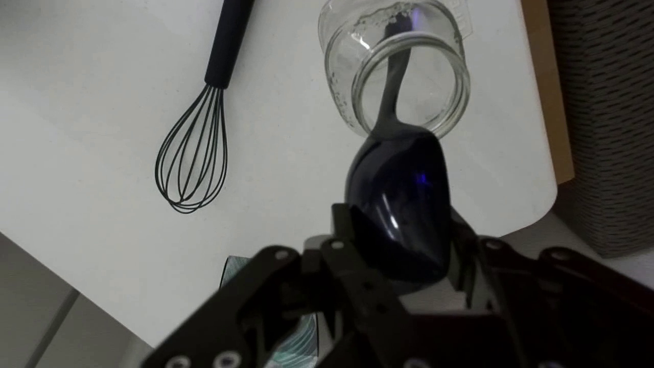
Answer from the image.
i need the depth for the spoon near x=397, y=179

About 5.7 inches.

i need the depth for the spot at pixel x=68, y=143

About 15.6 inches.

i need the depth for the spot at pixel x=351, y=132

About 15.7 inches.

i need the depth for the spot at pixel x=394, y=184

About 5.7 inches.

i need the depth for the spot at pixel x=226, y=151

About 15.8 inches.

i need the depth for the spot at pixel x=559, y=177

About 18.8 inches.

